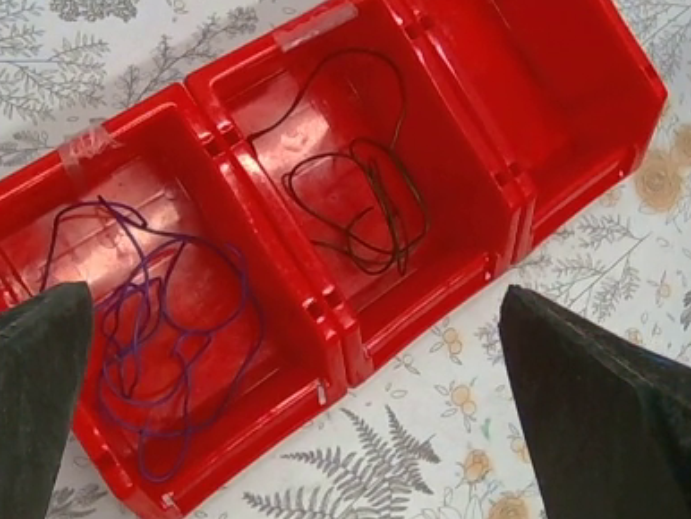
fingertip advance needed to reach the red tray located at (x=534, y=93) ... 28.0 cm
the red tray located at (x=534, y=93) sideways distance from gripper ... right 15.3 cm
